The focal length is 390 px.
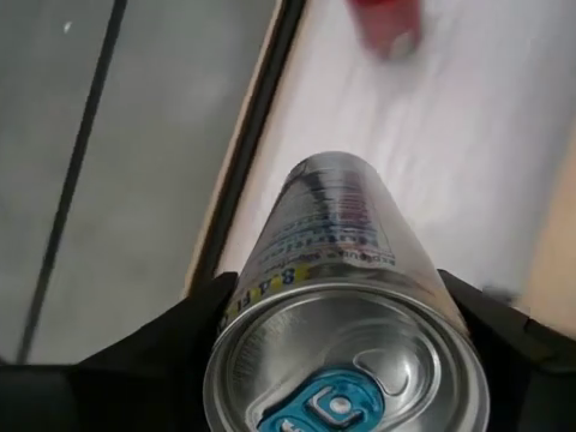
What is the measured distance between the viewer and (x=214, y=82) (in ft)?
4.697

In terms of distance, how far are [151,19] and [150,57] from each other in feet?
0.506

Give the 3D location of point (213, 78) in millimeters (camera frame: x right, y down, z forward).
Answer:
(-278, -508, 1435)

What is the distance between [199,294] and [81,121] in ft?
5.982

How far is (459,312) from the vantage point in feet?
0.244

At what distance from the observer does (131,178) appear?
1.529 m

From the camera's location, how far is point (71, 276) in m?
1.600

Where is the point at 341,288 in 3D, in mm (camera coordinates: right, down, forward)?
(10, 13, 71)

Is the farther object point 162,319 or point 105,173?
point 105,173

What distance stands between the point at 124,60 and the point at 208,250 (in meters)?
1.437

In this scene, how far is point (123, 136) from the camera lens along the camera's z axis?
1559 mm

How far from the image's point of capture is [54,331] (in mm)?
1615

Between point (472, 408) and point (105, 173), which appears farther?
point (105, 173)

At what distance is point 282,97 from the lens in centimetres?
44.7

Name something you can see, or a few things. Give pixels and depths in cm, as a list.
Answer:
- slim silver can [347, 299]: 7.2 cm
- red can [388, 24]: 32.8 cm

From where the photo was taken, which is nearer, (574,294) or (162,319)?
(162,319)

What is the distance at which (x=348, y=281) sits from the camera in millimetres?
71

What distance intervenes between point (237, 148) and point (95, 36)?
62.02 inches
